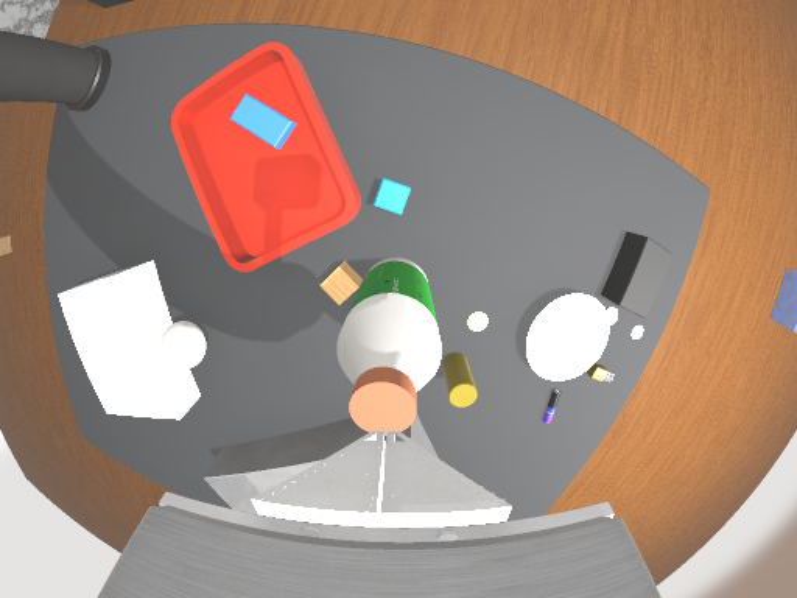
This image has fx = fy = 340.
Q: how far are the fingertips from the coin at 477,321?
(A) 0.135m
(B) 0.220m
(B)
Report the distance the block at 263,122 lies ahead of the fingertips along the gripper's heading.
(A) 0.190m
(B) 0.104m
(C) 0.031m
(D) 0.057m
(A)
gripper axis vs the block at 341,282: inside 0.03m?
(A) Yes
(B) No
(B)
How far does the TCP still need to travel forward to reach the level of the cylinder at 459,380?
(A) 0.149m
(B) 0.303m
(A)
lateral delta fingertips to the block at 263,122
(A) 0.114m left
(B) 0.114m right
(A)
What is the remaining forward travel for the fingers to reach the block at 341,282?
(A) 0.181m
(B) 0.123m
(A)
